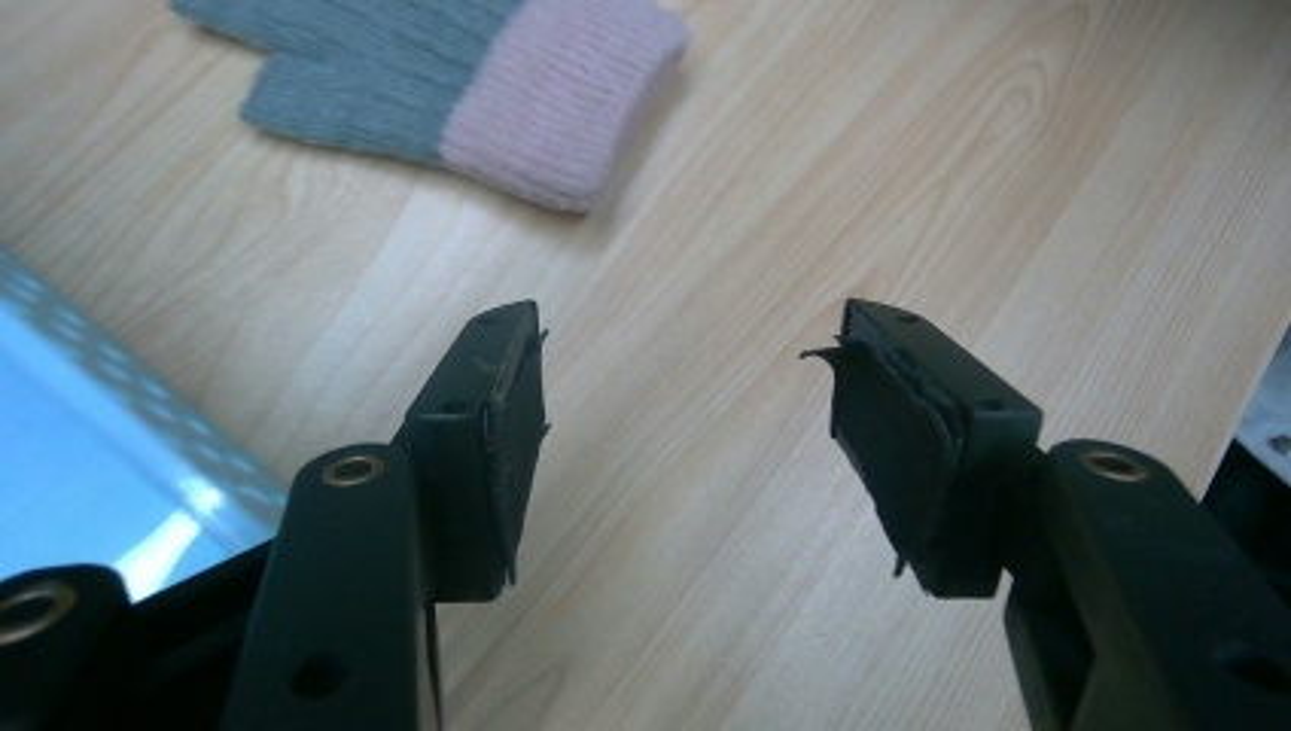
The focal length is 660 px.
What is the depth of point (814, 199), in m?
0.219
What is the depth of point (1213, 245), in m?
0.229
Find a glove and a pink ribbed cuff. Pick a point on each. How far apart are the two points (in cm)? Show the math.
Glove: pixel (494, 89), depth ≈ 20.4 cm
Pink ribbed cuff: pixel (580, 56), depth ≈ 21.1 cm
Difference across the image ≈ 2.9 cm
Depth difference = 21.1 - 20.4 = 0.7 cm
Straight-line distance = √(difference across the image² + depth difference²) = √(2.9² + 0.7²) = 3.0 cm
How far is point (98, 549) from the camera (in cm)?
17.2
